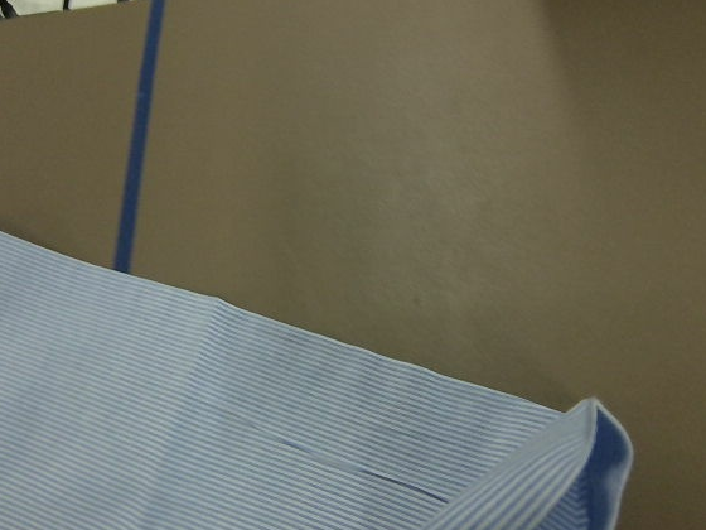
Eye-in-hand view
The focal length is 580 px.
[request] How far is the spot at x=410, y=520 from me, looking through this camera?
a) 0.248m
b) 0.948m
c) 1.854m
d) 0.484m
[reply] a) 0.248m
[request] What's the 3D distance the spot at x=501, y=53 to the spot at x=167, y=351?
a) 0.251m
b) 0.060m
c) 0.122m
d) 0.029m
[reply] a) 0.251m
[request] If I'm looking through this camera, how far away is the spot at x=52, y=197?
a) 0.604m
b) 1.872m
c) 0.343m
d) 1.063m
[reply] c) 0.343m
[request] So is the spot at x=167, y=351 further from the camera than 0.1m, would you say?
a) Yes
b) No
[reply] a) Yes
